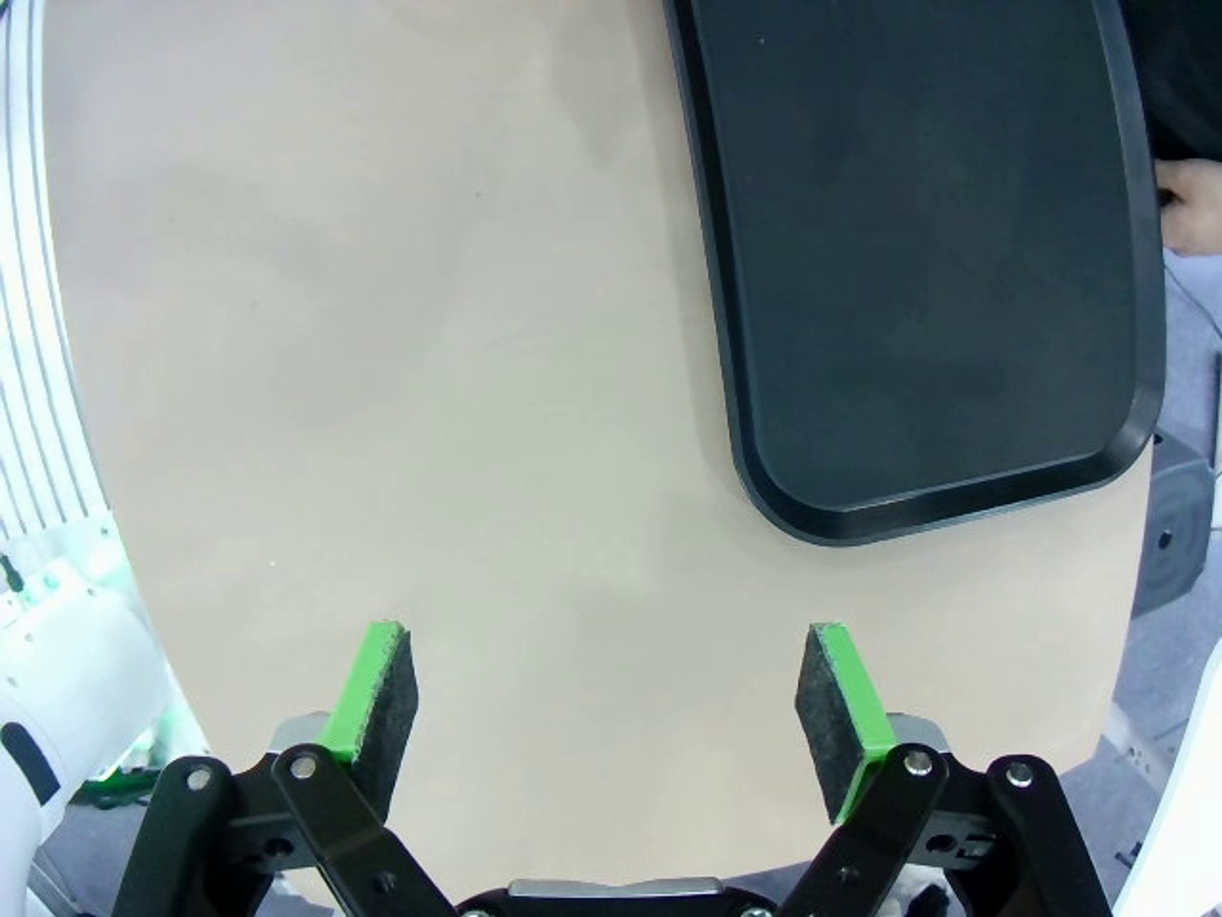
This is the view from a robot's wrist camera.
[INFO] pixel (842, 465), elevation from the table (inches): 0.0
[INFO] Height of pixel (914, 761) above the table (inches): 9.2
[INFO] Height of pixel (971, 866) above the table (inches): 9.5
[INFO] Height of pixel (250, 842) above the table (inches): 9.3
